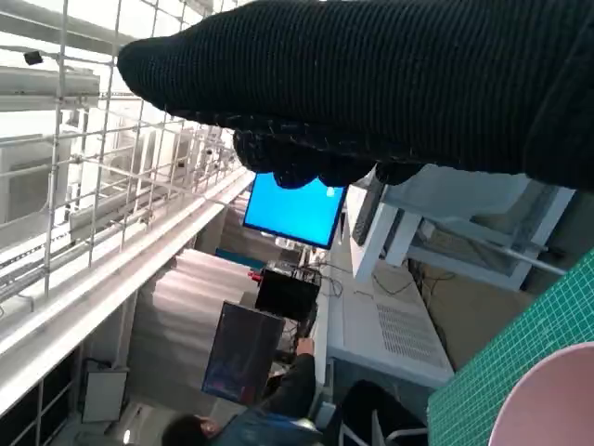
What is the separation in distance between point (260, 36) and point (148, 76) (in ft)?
0.087

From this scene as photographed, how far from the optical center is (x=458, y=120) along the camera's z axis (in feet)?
0.197

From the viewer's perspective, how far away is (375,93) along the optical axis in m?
0.062

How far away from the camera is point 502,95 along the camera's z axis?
5.6 cm

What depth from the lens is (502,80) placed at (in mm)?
56

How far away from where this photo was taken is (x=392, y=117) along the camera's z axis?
63 mm

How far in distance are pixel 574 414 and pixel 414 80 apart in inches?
10.19

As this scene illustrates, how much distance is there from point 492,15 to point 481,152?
0.067 feet

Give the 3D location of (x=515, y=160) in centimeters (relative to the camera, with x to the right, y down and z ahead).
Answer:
(3.6, -1.0, 6.0)

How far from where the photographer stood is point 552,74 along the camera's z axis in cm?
5.3

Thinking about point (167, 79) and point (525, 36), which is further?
point (167, 79)

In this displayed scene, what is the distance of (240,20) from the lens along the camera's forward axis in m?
0.069

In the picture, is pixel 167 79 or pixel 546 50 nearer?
pixel 546 50

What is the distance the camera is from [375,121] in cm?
6.4

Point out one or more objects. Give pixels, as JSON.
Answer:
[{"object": "blue screen", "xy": [298, 210]}, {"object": "person", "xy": [278, 409]}]

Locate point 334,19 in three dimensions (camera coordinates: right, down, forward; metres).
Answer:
(0.007, -0.035, 0.063)
